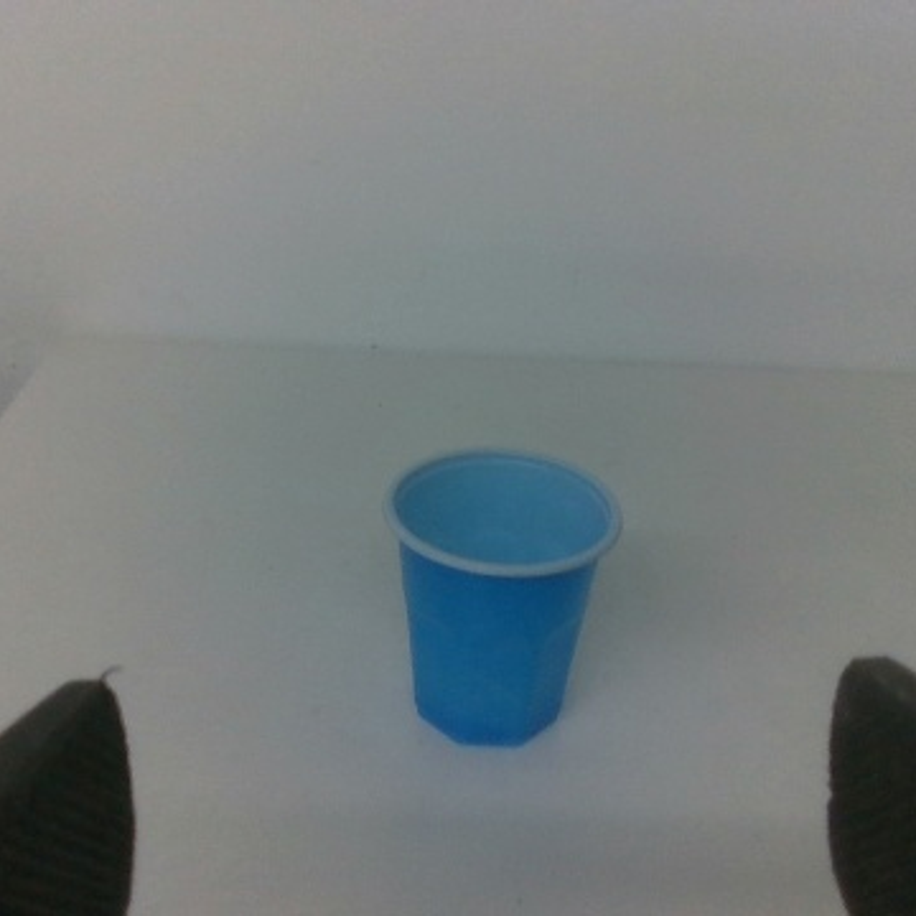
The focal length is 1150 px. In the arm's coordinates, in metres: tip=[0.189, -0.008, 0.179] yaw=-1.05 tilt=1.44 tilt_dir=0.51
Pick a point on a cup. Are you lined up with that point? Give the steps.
Cup: at (502, 594)
Spot straight below the gripper: below the picture
Offset right in the picture ≈ 0.020 m
Offset up in the picture ≈ 0.175 m
Picture right, in the arm's axes = (cos(yaw), sin(yaw)) = (cos(-1.05), sin(-1.05)) = (0.498, -0.867)
Picture up, in the arm's axes = (-sin(yaw), cos(yaw)) = (0.867, 0.498)
Move = offset right * picture right + offset up * picture up = 0.020 * (0.498, -0.867) + 0.175 * (0.867, 0.498) = (0.162, 0.070) m
New position = tip + move = (0.189, -0.008) + (0.162, 0.070) = (0.351, 0.062) m
Length of the move = sqrt(0.162^2 + 0.070^2) = 0.176 m
Lined up (within 0.02 m)? 0.176 >= 0.02, so no
